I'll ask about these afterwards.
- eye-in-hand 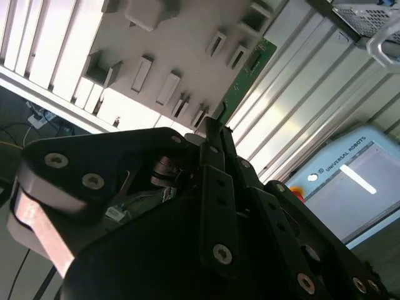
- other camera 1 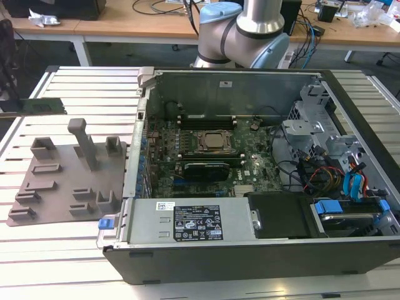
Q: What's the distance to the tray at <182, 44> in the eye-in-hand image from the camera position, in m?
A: 0.358 m
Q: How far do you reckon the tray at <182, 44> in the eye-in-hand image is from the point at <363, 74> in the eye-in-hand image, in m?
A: 0.278 m
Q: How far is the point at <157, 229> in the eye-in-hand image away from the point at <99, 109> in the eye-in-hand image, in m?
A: 0.402 m
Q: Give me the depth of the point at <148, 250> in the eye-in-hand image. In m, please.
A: 0.065 m
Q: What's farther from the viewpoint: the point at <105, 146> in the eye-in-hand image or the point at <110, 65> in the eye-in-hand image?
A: The point at <110, 65> in the eye-in-hand image
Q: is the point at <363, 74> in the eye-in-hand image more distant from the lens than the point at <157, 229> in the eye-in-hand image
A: Yes
